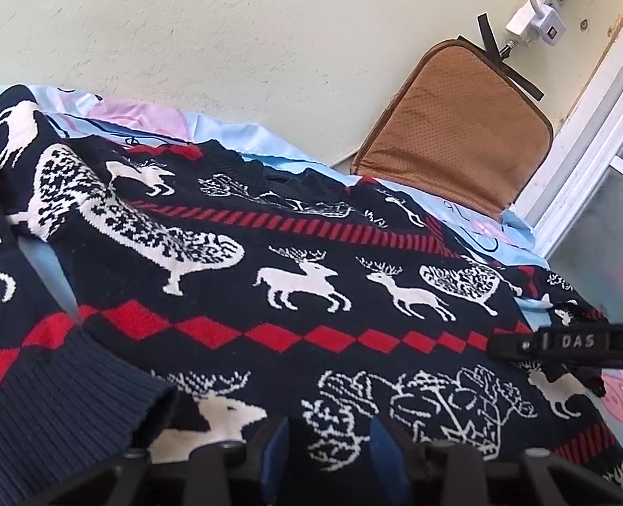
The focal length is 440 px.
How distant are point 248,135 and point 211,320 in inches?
13.34

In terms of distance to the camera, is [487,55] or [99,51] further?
[487,55]

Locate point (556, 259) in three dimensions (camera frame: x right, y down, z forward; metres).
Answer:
(0.449, -0.002, 0.718)

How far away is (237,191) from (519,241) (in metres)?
0.519

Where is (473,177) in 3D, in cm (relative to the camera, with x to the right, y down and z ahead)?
(26.1, -12.9, 67.4)

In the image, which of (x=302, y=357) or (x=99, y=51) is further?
(x=99, y=51)

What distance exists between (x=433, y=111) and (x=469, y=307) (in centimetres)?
33.3

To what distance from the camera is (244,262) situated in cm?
25.6

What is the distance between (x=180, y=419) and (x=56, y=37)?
0.413 m

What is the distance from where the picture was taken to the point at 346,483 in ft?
0.497

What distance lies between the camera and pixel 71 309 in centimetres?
16.7

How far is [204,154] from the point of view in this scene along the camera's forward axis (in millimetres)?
378

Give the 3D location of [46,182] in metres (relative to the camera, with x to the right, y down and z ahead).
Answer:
(-0.141, -0.043, 0.202)

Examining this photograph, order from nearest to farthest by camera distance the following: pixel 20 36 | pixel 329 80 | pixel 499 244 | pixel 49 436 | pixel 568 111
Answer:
pixel 49 436 → pixel 20 36 → pixel 329 80 → pixel 499 244 → pixel 568 111

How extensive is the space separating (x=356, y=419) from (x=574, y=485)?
12.3cm

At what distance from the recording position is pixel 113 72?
0.402 metres

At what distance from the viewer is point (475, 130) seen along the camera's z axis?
2.014ft

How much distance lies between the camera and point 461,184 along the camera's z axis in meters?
0.671

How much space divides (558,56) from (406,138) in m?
0.345

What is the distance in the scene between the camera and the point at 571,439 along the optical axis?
0.751 ft

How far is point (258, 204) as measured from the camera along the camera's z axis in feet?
1.076

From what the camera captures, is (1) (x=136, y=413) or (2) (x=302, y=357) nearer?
(1) (x=136, y=413)

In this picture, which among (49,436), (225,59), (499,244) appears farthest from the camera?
(499,244)
